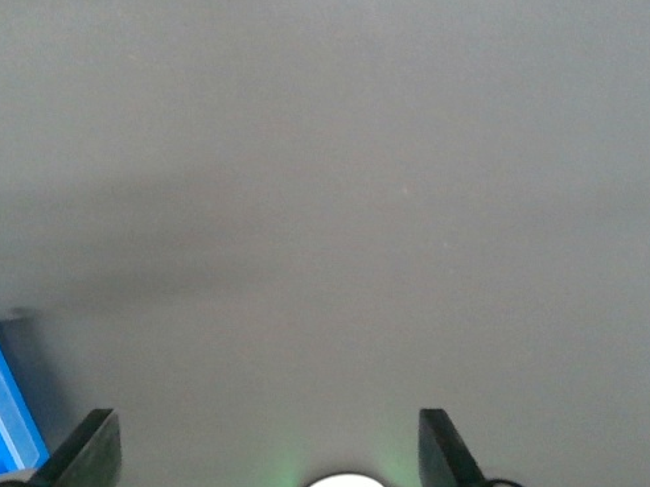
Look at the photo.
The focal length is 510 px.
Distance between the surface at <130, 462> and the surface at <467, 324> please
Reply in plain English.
The distance from the surface at <130, 462> to the surface at <467, 324> is 49.1 centimetres.

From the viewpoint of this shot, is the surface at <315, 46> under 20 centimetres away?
no

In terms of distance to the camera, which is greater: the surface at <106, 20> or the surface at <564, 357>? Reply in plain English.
Of the pair the surface at <106, 20> and the surface at <564, 357>, the one farther out is the surface at <564, 357>.

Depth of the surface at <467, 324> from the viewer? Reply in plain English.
The range from the camera to the surface at <467, 324> is 66.2 centimetres.

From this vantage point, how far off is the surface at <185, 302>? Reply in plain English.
The range from the camera to the surface at <185, 302> is 60.1 centimetres.

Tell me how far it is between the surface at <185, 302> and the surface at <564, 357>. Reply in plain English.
Taking depth into account, the surface at <185, 302> and the surface at <564, 357> are 50.4 centimetres apart.

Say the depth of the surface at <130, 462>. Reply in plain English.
Along the camera's viewing axis, the surface at <130, 462> is 68.3 centimetres out.

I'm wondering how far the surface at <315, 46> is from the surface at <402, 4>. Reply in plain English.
Measured in 3D, the distance from the surface at <402, 4> to the surface at <315, 46> is 9.4 centimetres.

